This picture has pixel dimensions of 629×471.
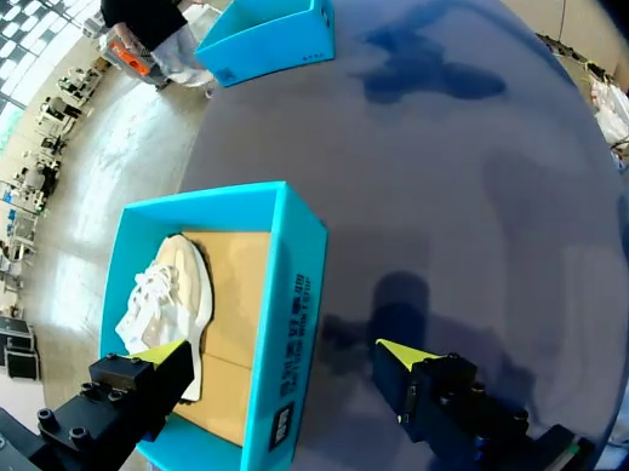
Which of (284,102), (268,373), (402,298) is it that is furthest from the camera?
(284,102)

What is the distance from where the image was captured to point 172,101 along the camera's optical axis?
2.237m

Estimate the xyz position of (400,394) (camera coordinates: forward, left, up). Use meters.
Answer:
(0.086, -0.037, -0.064)

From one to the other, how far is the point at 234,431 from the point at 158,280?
0.270 meters

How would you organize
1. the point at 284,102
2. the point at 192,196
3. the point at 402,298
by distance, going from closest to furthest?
1. the point at 192,196
2. the point at 402,298
3. the point at 284,102

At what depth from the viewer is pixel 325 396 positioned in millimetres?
294

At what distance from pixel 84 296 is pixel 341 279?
292.0 centimetres

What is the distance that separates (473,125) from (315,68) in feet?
1.155

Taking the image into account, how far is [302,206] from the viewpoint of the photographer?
27.9 centimetres

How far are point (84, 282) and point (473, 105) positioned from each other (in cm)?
323.1

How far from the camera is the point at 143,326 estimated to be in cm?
27.7

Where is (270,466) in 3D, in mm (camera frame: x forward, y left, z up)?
(206, 41, -272)

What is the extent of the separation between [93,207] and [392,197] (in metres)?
3.324

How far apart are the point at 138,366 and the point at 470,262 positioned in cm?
35.0

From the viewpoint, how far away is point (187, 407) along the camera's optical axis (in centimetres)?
33.5

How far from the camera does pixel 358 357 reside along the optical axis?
30.0 cm

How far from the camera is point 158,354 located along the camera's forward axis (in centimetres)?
7.6

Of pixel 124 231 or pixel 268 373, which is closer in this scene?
pixel 268 373

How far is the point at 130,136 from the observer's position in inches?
93.47

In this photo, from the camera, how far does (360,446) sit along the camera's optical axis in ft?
0.835

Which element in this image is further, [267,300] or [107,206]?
[107,206]

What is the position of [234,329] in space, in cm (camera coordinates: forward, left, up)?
(35.6, 11.9, -14.4)
